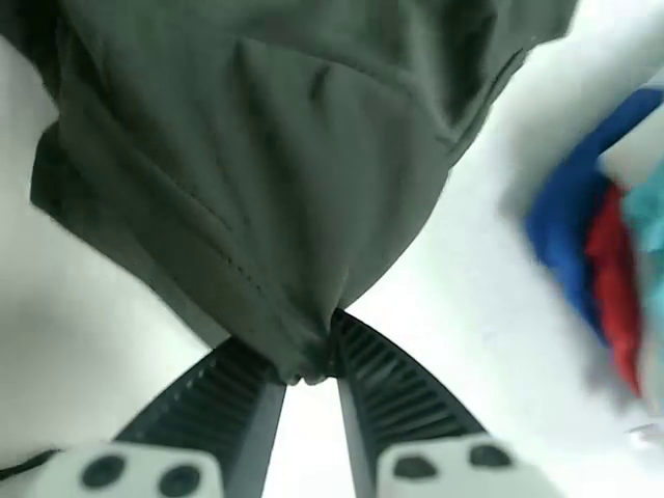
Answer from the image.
depth of pixel [417, 156] = 17.2cm
estimated depth of pixel [602, 172] = 18.8cm
pixel [602, 172] to pixel [93, 320] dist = 20.5cm
d(pixel [417, 156], pixel [310, 478]) = 14.1cm
nearer item, pixel [134, 435] vs pixel [93, 320] = pixel [134, 435]
